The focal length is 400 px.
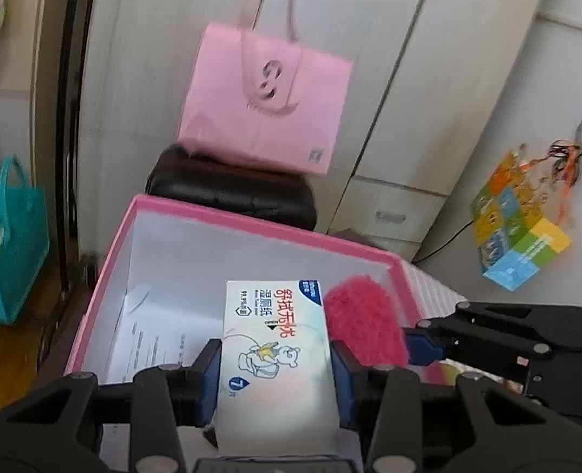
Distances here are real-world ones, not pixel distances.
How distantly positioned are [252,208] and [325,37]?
41.5 centimetres

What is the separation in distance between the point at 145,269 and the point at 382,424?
255 millimetres

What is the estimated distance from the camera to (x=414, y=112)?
976mm

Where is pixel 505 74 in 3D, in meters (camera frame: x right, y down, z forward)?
(0.595, -0.451, 0.945)

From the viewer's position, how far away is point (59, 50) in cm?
86.8

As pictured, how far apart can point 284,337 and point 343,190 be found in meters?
0.974

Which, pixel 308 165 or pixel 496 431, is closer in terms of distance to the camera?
pixel 496 431

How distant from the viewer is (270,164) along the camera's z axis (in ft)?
2.667

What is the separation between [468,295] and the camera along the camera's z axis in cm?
104.4

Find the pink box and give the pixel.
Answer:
[262,234]

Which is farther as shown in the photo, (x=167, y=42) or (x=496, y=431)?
(x=167, y=42)

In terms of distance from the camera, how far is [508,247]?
760mm

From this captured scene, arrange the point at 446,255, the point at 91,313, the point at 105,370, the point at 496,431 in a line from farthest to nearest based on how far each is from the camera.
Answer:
the point at 446,255, the point at 105,370, the point at 91,313, the point at 496,431

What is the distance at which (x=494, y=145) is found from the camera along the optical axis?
40.57 inches

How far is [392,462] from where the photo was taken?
60mm

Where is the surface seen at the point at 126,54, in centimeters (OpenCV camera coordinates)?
(-34.4, -39.2, 75.0)

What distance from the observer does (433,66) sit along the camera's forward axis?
0.903 meters

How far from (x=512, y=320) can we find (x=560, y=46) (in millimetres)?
1023
